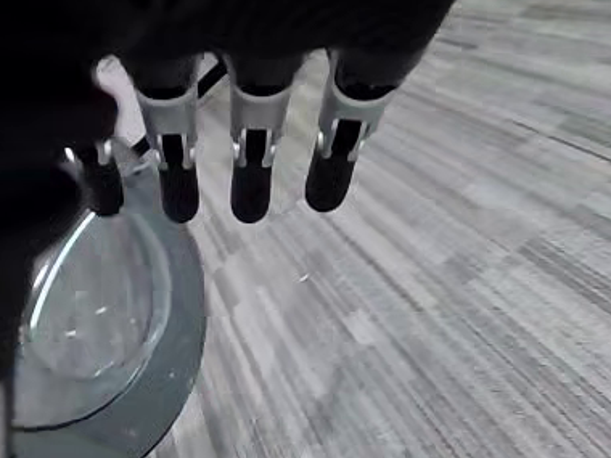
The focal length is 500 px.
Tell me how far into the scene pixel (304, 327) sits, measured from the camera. 32.6 inches
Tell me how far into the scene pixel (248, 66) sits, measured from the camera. 5.3 inches
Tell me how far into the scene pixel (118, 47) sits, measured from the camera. 2.6 inches
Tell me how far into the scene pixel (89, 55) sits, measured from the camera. 2.5 inches
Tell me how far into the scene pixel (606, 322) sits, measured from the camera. 22.7 inches
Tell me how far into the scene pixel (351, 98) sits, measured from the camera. 5.1 inches
